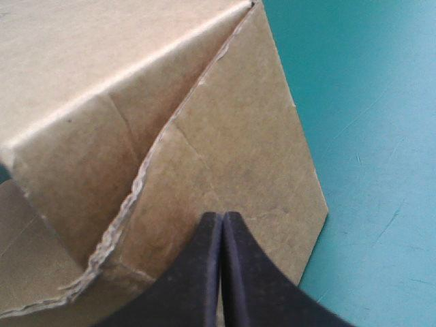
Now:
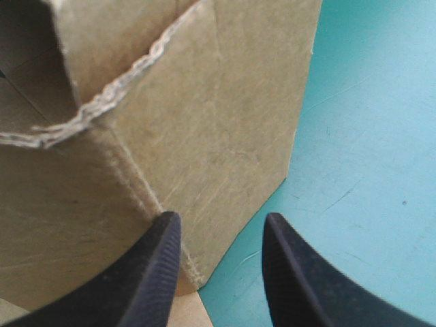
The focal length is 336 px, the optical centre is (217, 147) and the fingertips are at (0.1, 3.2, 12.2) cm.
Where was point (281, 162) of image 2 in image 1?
[313, 203]
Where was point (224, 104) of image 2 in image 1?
[223, 186]
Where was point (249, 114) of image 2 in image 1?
[255, 181]
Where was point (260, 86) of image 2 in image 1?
[254, 155]
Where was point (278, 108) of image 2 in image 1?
[284, 162]
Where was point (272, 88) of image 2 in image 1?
[268, 151]
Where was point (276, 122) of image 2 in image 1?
[289, 174]
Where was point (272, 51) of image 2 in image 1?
[251, 126]
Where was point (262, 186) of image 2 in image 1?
[303, 232]
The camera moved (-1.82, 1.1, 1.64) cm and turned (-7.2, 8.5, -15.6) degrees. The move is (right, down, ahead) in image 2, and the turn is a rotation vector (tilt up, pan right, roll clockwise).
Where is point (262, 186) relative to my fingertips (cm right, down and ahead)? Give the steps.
Match in image 1: (303, 232)
Lens distortion: small
Corrected for the turn = (303, 232) rotated by (7.2, -8.5, 15.6) degrees = (231, 200)
Disparity in x = 231 - 262 = -31 px
Pixels from centre = 231 - 217 = 14 px
Depth = (focal length * move right - pixels from centre * move ahead) / disparity = (336 * (-1.82) - 14 * 1.64) / (-31) = (-611.52 - 22.96) / (-31) = -634.48 / (-31) = 20.5 cm
Right of the camera = (x - centre x) * depth / focal length = (262 - 217) * 20.5 / 336 = 2.7 cm
Down from the camera = (y - centre y) * depth / focal length = (186 - 147) * 20.5 / 336 = 2.4 cm
Offset = (right, down, depth) - fingertips = (2.7, 2.4, 20.5) - (0.1, 3.2, 12.2) = (2.6, -0.8, 8.3) cm
Between the fingers? no
